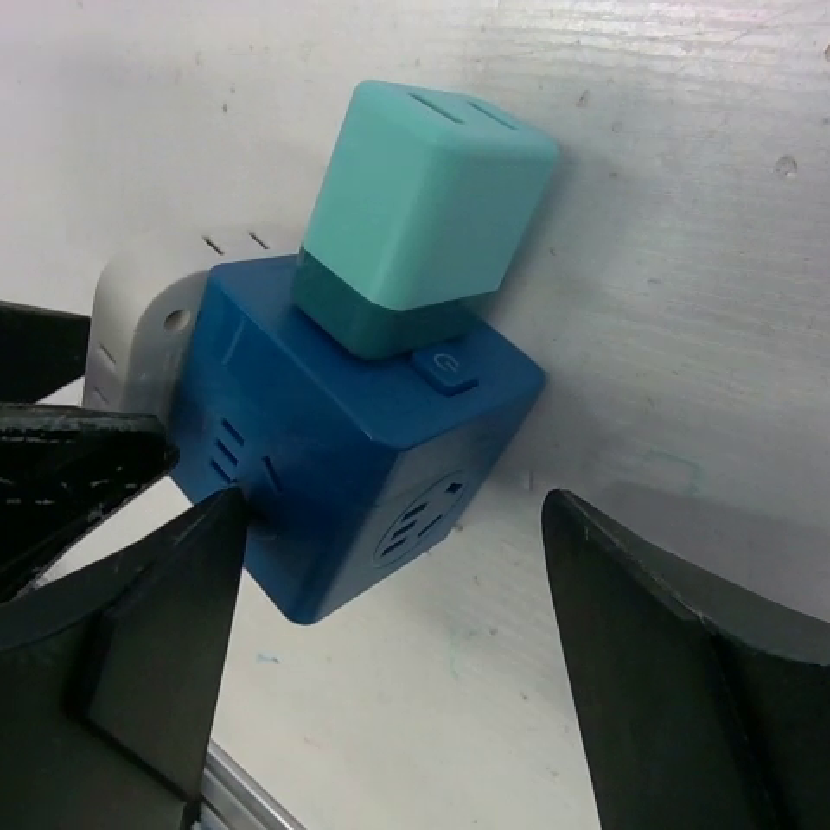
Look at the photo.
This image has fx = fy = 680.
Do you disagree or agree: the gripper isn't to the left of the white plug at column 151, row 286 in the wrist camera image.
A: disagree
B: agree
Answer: B
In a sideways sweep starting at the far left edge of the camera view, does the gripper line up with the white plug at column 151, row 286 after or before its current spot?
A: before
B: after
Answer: A
